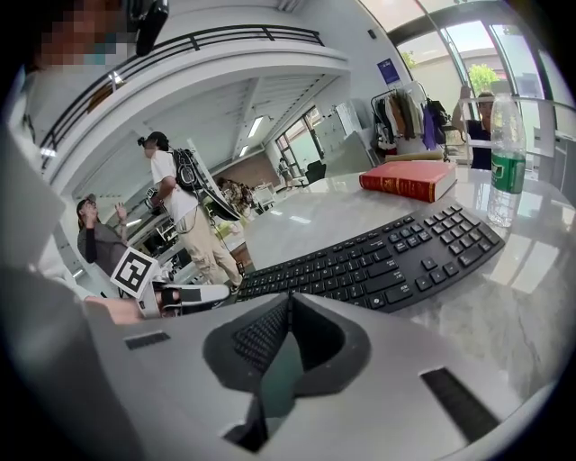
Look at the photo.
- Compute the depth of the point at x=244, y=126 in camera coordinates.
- 325.0cm.
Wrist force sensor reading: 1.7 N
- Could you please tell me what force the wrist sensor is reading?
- The wrist force sensor is reading 1.7 N.
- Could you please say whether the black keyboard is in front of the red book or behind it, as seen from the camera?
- The keyboard is in front of the red book.
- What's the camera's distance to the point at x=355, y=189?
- 48.7cm.
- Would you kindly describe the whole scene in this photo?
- A glossy table holds a black keyboard, a thick red book and a plastic bottle with a green label, seen past the gripper in the foreground. Behind it is a bright indoor space with a curved upper balcony, a rack of clothes and large windows. Two people are on the left, one of them wearing a cap and a backpack.
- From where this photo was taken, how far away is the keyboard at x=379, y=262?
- 16.1cm.
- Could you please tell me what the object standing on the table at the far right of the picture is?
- A clear plastic bottle
